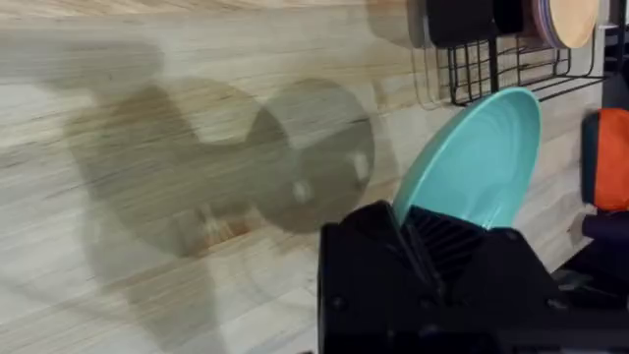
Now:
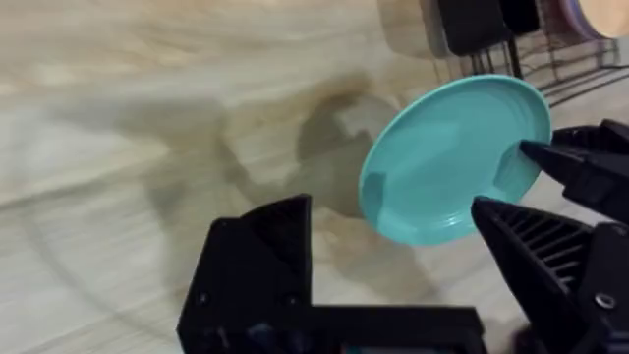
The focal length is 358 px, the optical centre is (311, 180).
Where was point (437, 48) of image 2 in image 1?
[417, 37]
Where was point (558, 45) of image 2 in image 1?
[524, 49]
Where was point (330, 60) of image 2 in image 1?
[309, 34]
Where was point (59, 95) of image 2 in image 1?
out of view
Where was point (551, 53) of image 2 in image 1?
[518, 56]
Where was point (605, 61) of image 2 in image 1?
[560, 70]
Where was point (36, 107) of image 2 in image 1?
out of view
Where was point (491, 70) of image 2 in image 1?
[466, 66]
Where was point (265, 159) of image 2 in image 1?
[228, 139]
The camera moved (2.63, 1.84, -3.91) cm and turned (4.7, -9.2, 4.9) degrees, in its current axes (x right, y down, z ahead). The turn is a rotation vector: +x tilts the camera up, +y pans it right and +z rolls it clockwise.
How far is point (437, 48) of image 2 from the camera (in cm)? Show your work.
Same point in image 1: (417, 37)
Lens distortion: small
Corrected for the turn = (417, 37) rotated by (-4.7, 9.2, -4.9) degrees = (467, 52)
Shift in x = 467 - 437 = 30 px
Pixels from centre = 467 - 311 = 156 px
Depth = (focal length * move right - pixels from centre * move ahead) / shift = (358 * 2.63 - 156 * (-3.91)) / 30 = (941.54 - (-609.96)) / 30 = 1551.5 / 30 = 51.7 cm
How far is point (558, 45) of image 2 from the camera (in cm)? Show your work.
Same point in image 1: (524, 49)
Lens distortion: small
Corrected for the turn = (524, 49) rotated by (-4.7, 9.2, -4.9) degrees = (590, 47)
Shift in x = 590 - 558 = 32 px
Pixels from centre = 590 - 311 = 279 px
Depth = (focal length * move right - pixels from centre * move ahead) / shift = (358 * 2.63 - 279 * (-3.91)) / 32 = (941.54 - (-1090.89)) / 32 = 2032.43 / 32 = 63.5 cm
